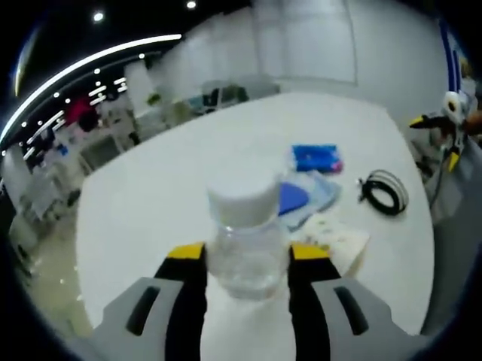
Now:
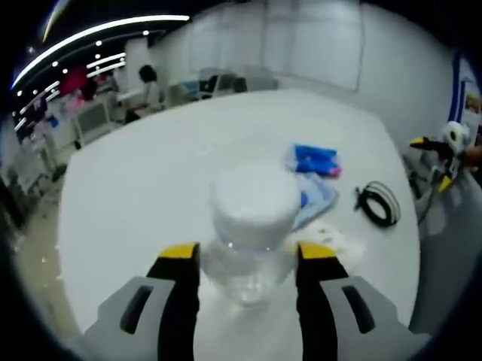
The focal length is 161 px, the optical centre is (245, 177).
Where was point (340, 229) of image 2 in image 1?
[344, 223]
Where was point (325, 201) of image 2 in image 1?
[327, 197]
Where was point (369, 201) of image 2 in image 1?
[374, 190]
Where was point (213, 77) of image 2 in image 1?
[215, 90]
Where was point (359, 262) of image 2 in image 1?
[365, 254]
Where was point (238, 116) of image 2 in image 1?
[240, 125]
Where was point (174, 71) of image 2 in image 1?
[176, 89]
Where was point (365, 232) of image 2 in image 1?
[372, 223]
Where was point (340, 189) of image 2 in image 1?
[342, 182]
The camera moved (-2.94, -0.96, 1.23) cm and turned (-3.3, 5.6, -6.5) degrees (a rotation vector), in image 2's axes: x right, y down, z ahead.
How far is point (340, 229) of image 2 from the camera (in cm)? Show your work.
Same point in image 1: (344, 223)
Lens distortion: too large to triangulate
Depth by eye ≈ 23.3 cm
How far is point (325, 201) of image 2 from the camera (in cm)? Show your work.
Same point in image 1: (327, 197)
Lens distortion: too large to triangulate
Depth by eye ≈ 26.6 cm
